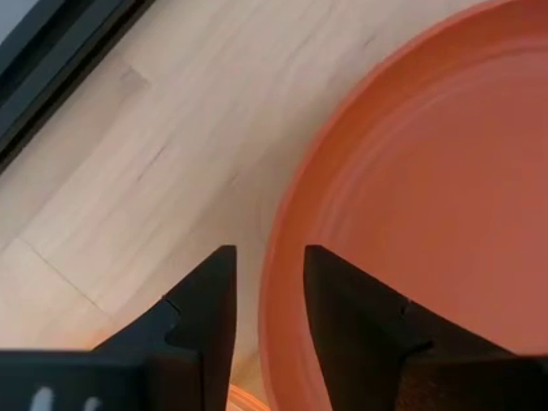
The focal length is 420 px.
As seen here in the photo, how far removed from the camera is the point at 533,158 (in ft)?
0.459

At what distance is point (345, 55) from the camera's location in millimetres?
129

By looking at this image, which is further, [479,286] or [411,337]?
[479,286]

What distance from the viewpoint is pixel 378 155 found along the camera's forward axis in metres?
0.133

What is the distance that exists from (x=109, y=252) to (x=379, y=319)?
8.5 cm

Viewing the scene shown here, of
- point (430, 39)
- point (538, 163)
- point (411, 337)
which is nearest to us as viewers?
point (411, 337)

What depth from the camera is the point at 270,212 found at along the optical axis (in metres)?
0.129

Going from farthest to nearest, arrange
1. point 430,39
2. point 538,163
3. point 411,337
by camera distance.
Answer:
1. point 538,163
2. point 430,39
3. point 411,337

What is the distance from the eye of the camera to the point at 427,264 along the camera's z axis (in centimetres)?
13.9

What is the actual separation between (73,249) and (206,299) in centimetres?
6.8

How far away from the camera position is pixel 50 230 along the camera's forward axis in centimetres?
12.0

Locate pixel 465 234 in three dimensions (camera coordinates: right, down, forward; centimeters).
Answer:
(6.0, 0.9, 14.0)

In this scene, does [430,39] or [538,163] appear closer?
[430,39]

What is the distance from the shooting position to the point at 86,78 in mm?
119

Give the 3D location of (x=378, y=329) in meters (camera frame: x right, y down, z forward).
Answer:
(0.016, 0.020, 0.069)

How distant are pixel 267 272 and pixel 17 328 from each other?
78 millimetres

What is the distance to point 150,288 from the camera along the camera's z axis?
4.93 inches

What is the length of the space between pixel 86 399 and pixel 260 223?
0.096m

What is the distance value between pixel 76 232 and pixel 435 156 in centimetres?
11.3

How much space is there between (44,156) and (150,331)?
8.3 cm

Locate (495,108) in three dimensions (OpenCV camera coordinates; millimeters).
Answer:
(68, -30, 137)

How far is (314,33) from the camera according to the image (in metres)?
0.128

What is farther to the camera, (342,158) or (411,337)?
(342,158)
